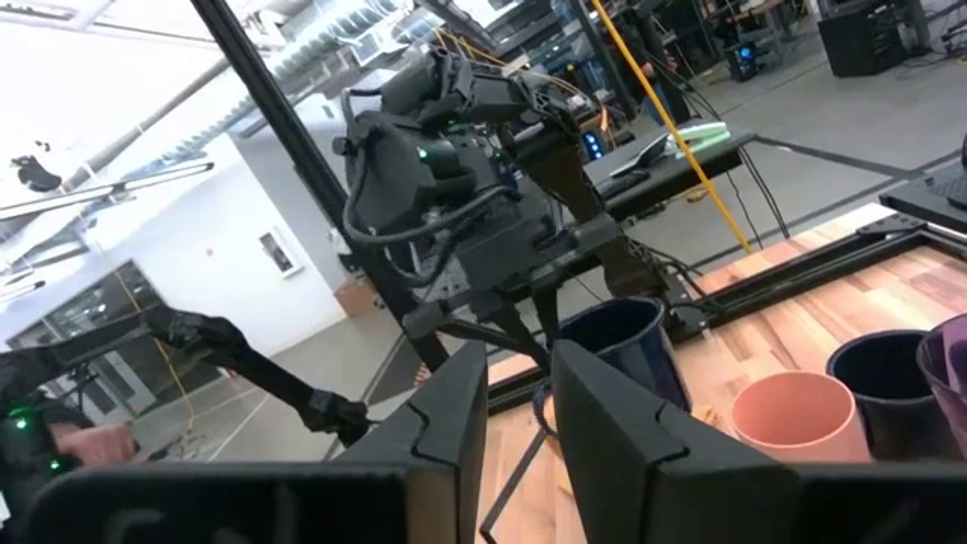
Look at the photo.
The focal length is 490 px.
How far across, left or right, is the purple tumbler from the jaws? Use a full sentence.
Answer: Centering the tool tip on the purple tumbler calls for a sideways translation of 0.270 m right.
From the camera, how far is the purple tumbler? Use a full sentence.
Answer: In camera coordinates, the purple tumbler has a depth of 0.292 m.
